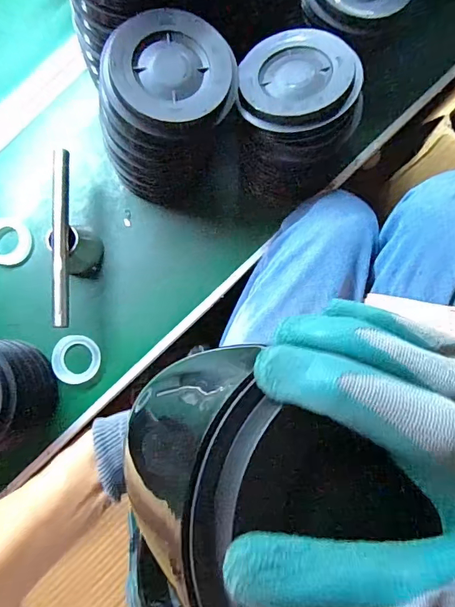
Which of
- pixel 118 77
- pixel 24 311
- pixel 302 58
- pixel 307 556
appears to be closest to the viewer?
pixel 307 556

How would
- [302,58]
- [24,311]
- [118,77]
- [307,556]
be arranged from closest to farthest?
[307,556]
[118,77]
[302,58]
[24,311]

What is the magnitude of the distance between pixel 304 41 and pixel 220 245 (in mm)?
239

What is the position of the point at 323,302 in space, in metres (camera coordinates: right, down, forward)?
(0.098, -0.001, 0.449)

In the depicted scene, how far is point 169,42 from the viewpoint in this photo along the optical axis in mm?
391

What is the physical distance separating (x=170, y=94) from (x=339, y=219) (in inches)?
8.12

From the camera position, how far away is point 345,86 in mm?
402

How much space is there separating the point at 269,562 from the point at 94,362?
437 mm

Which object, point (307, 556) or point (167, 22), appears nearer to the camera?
point (307, 556)

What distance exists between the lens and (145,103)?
376 mm

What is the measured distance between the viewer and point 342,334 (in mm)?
147

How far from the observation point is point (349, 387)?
5.24 inches

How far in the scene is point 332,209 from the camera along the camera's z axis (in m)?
0.463

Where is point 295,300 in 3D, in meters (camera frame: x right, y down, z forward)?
(0.069, -0.003, 0.450)

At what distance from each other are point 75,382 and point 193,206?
0.852ft

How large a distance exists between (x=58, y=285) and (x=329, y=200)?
31.1 centimetres

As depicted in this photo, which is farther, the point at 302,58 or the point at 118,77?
the point at 302,58

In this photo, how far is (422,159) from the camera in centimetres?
53.0

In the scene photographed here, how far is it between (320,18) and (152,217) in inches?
11.05

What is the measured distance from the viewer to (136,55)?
1.250ft

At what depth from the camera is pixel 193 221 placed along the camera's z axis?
0.549m

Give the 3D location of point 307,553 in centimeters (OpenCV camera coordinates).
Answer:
(2.3, 7.2, 12.5)

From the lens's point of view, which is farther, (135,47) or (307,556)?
(135,47)
